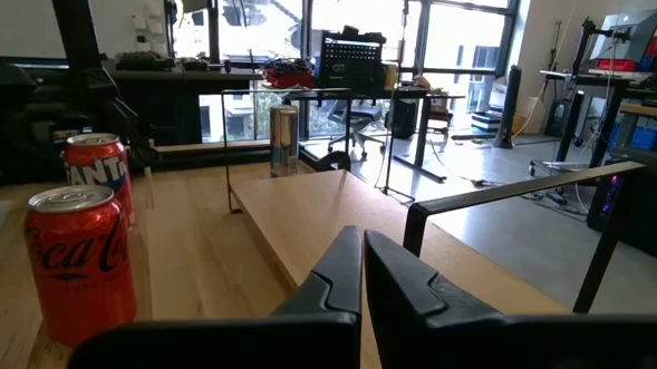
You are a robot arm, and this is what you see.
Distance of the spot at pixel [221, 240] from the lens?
~0.48 m

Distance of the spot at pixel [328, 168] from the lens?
~0.73 m

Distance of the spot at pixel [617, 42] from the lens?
~3.06 m

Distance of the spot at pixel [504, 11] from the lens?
~4.78 m

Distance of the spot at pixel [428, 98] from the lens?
~3.29 m

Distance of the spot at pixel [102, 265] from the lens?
~0.29 m

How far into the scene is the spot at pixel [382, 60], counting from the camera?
~2.70 m

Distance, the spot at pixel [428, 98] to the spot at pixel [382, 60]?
~0.80 m

